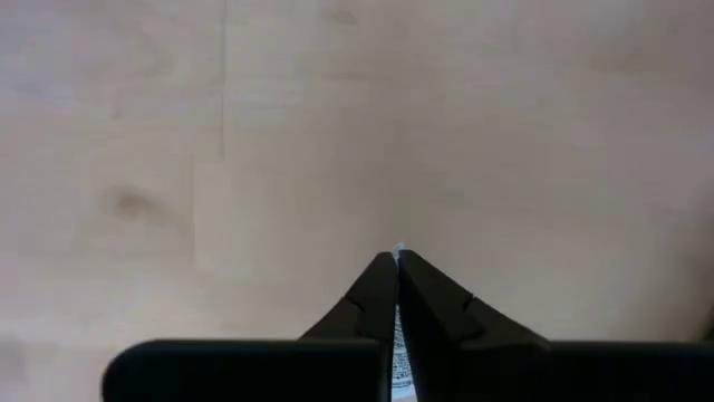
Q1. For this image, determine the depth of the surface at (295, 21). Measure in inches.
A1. approximately 4.1 inches

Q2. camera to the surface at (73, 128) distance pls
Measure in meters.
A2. approximately 0.118 meters

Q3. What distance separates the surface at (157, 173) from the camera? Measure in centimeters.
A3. approximately 12.4 centimeters

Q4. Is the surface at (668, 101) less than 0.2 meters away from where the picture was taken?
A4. yes

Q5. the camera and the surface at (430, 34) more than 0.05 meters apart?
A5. yes

